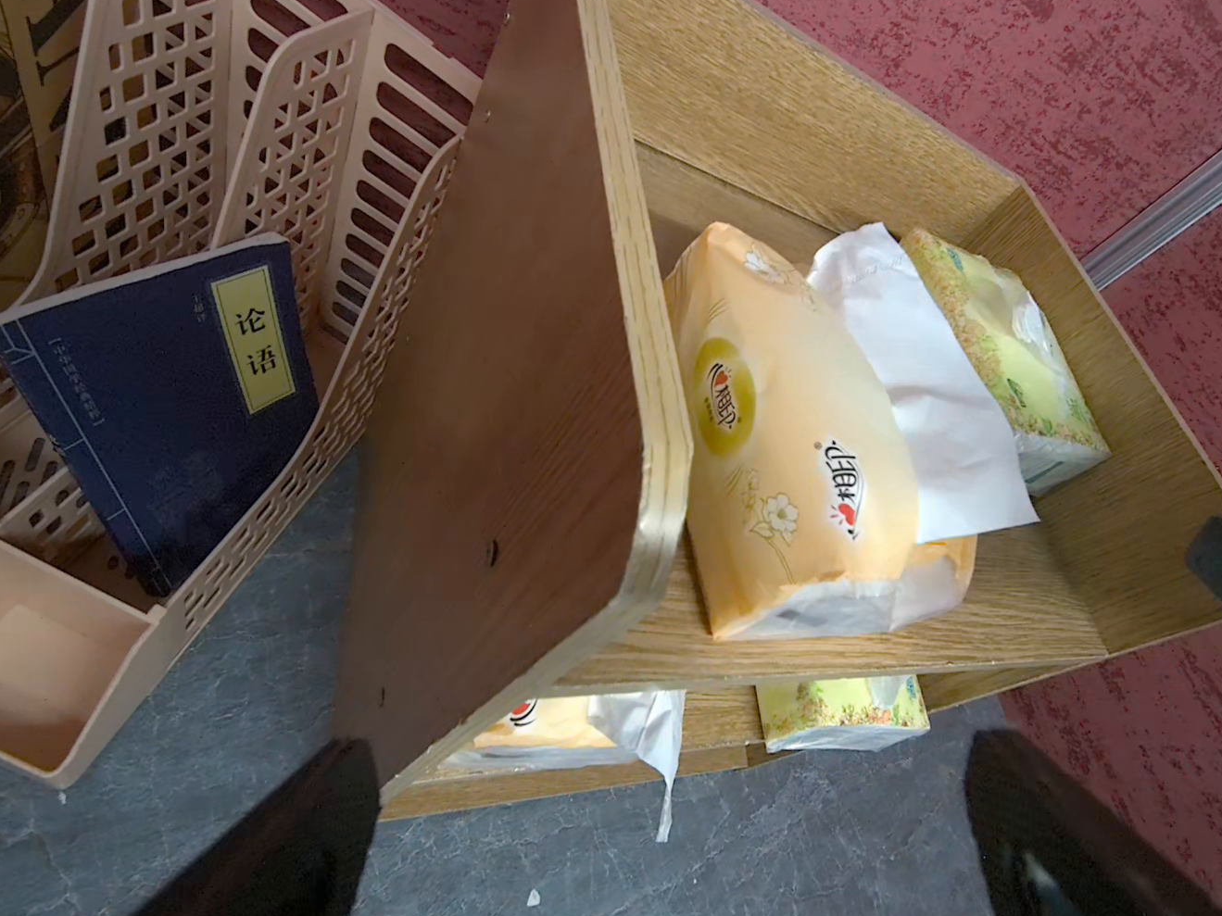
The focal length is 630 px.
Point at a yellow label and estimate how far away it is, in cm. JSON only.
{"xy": [244, 294], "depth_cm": 35.3}
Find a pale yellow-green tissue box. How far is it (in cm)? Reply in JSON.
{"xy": [856, 714], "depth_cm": 33.7}
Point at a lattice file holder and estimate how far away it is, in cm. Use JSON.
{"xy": [263, 108], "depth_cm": 30.9}
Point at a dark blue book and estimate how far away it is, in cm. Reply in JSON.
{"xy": [157, 363], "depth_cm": 33.1}
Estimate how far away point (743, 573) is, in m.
0.18
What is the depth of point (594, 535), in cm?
12.2
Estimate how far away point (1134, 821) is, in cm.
68.1
